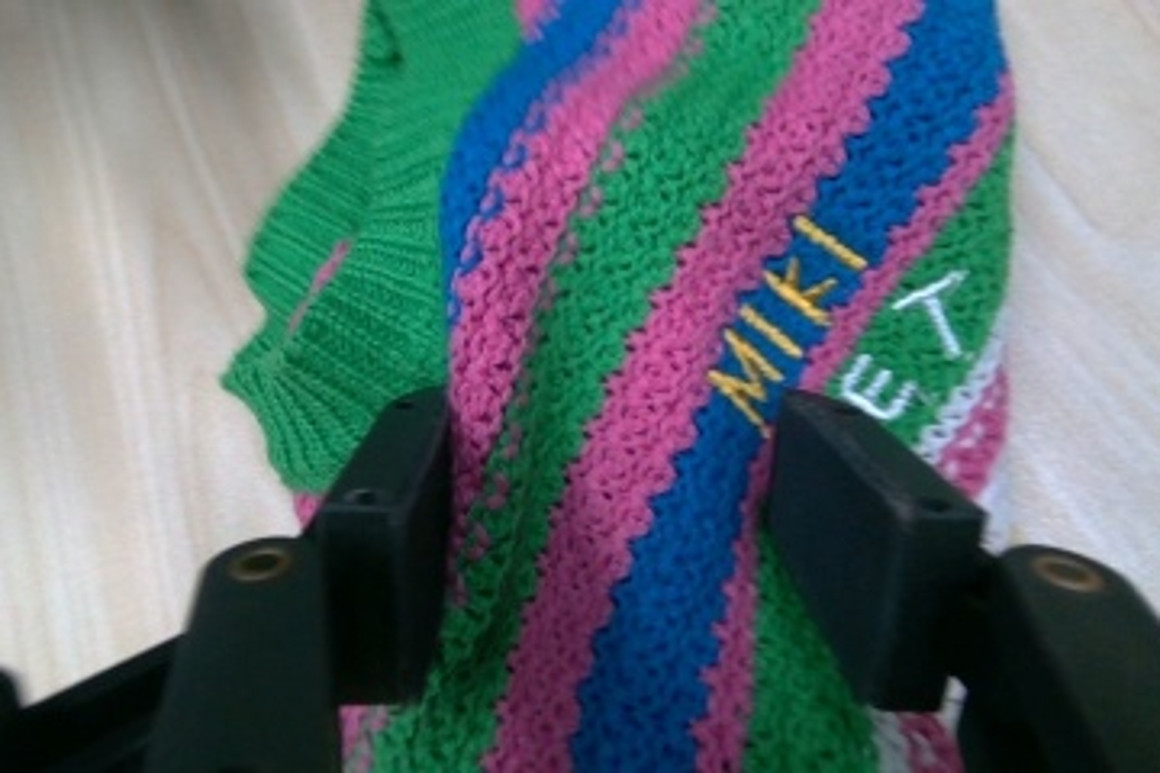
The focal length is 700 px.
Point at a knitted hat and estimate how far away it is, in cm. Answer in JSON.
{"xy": [726, 214], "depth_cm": 9.2}
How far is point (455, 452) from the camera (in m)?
0.090
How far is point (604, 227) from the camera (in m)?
0.093
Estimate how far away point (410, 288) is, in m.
0.117
